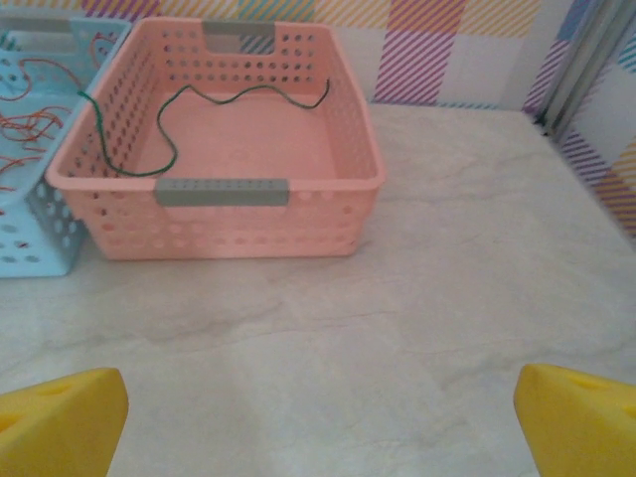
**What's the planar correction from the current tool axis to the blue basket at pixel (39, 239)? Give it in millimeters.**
left by 177mm, down by 37mm

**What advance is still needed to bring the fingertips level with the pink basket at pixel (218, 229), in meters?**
0.178m

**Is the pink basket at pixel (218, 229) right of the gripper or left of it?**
left

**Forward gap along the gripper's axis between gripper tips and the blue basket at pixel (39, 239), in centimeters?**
15.3cm

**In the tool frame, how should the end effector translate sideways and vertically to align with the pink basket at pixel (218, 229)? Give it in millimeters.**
left by 68mm, down by 40mm

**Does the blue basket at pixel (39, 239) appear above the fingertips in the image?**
yes

